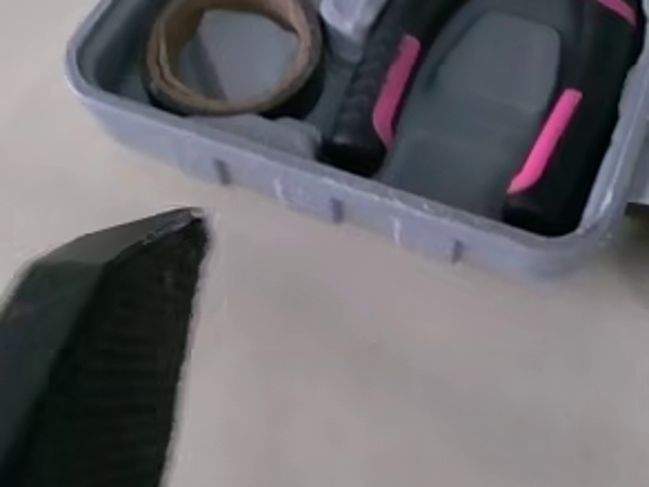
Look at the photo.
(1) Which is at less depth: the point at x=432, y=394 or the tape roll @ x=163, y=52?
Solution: point at x=432, y=394
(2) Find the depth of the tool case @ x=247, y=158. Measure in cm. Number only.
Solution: 17.5
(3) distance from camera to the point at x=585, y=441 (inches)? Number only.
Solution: 6.3
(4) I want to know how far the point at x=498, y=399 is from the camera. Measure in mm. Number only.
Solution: 165
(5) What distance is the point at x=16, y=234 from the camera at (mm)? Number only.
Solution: 184
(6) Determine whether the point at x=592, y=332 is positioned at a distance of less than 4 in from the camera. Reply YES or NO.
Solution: NO.
